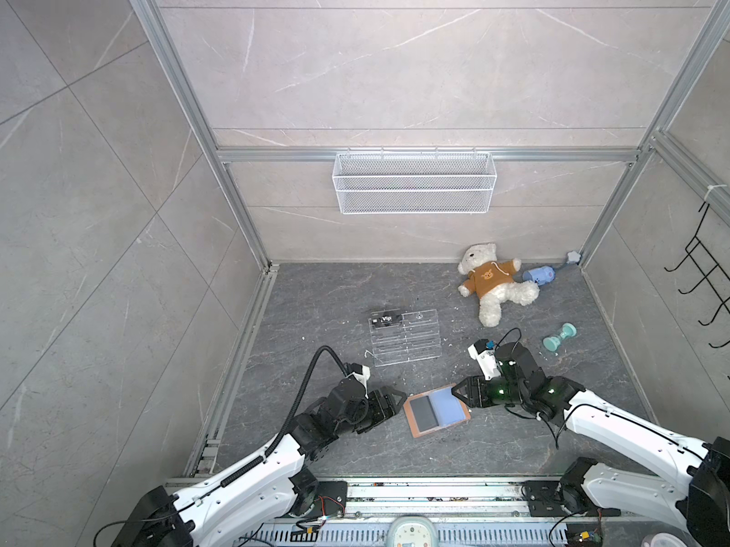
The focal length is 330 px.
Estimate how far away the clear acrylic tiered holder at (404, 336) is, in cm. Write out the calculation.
Edge pixels: (402, 310), (407, 361)
Real size ≈ 15.1 cm
Size in the image = √((407 - 402)² + (361 - 310)²) = 51 px
Distance = focal length × real size / size in the image = 330 × 15.1 / 51 = 97.7 cm
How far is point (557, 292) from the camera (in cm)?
114.4
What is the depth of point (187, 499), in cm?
44.7
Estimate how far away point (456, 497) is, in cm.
76.4
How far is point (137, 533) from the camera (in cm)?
42.4
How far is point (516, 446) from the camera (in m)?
0.829
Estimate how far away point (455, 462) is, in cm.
80.6
